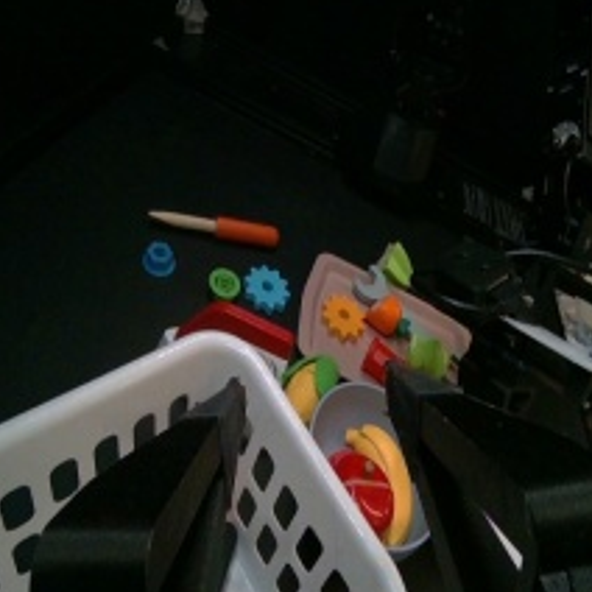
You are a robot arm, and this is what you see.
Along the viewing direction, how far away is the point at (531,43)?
723 mm.

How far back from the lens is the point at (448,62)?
606 mm.

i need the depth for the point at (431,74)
606 mm.

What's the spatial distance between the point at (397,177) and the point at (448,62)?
133 mm.

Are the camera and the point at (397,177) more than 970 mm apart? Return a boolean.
False

